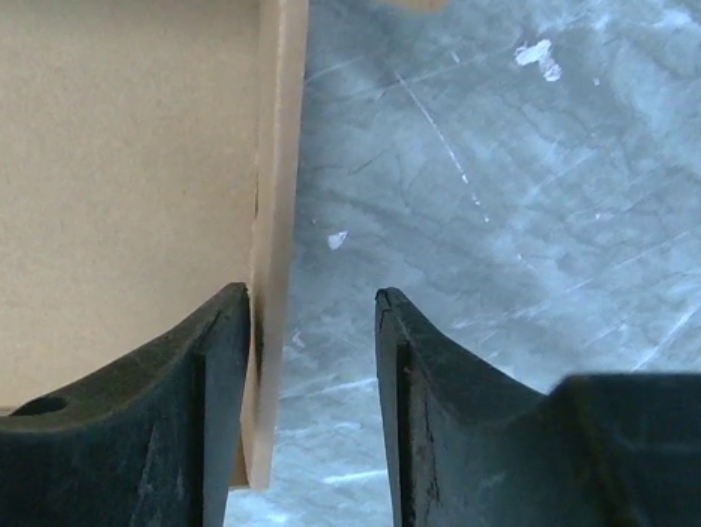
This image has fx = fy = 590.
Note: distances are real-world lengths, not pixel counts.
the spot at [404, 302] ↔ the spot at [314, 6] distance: 6.8 cm.
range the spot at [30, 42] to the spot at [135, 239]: 5.2 cm.
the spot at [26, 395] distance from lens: 17.2 cm.
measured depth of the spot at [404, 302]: 13.2 cm.
